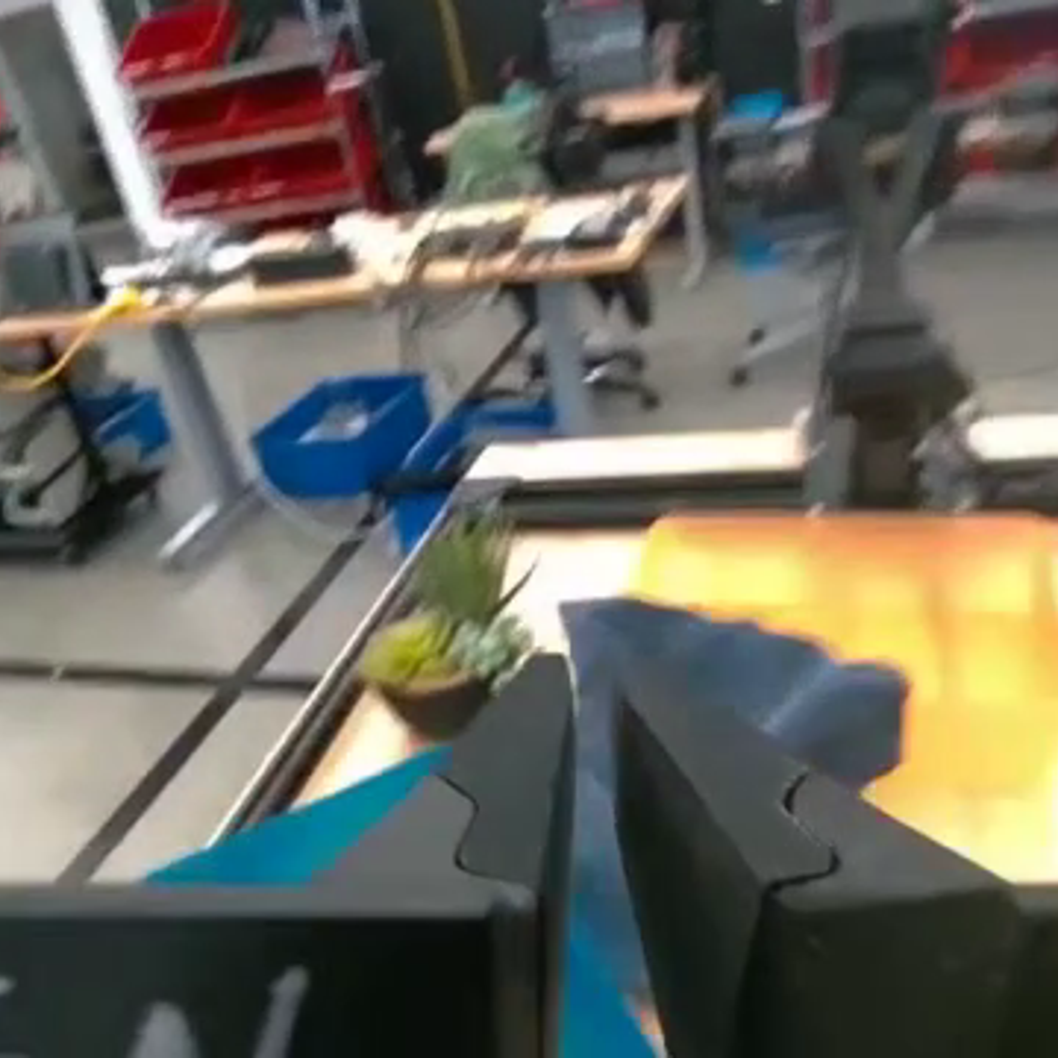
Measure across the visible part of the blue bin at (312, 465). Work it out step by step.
True span ~ 58.3 cm
Opposite edges: (257, 452), (428, 423)
Span in pixels = sqrt((428 - 257)**2 + (452 - 423)**2) = 173 px
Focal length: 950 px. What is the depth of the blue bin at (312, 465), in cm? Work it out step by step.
Depth = focal length * true span / span in pixels = 950 * 58.3 / 173 = 320.1 cm
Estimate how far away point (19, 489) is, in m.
3.025
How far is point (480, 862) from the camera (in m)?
0.061
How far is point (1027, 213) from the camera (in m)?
3.942
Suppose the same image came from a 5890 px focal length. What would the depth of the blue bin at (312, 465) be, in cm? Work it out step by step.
Depth = focal length * true span / span in pixels = 5890 * 58.3 / 173 = 1984.9 cm
